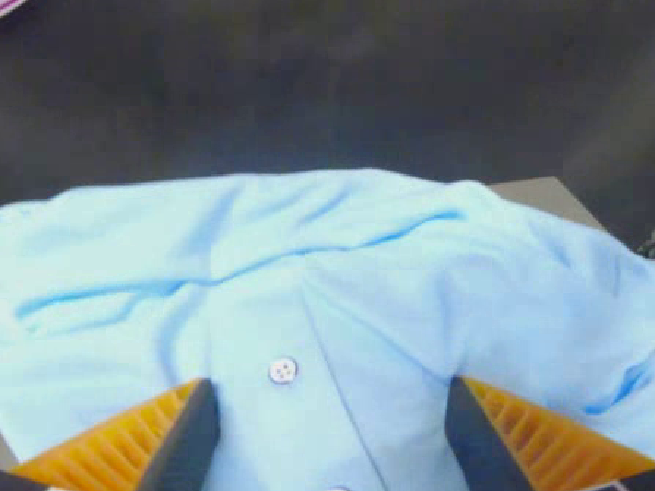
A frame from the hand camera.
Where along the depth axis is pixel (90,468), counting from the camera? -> 3.6 in
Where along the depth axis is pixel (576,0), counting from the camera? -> 15.7 in
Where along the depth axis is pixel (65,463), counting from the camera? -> 3.6 in
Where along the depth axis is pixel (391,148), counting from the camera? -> 19.6 in
